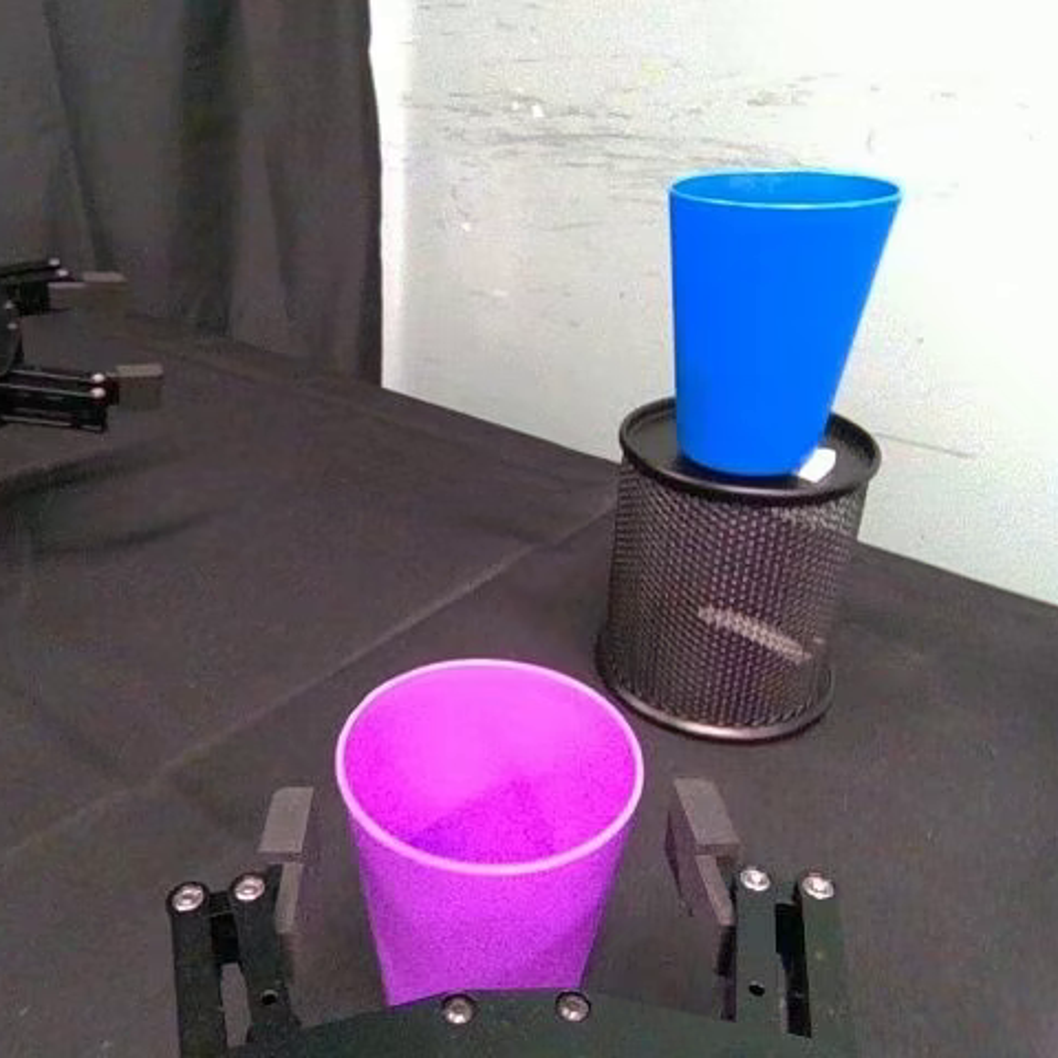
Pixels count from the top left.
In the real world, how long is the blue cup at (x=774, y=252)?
9.5 centimetres
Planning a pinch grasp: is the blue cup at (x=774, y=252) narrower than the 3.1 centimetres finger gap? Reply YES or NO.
NO
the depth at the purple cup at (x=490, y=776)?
21.3 centimetres
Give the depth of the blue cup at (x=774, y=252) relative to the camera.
22.7 centimetres
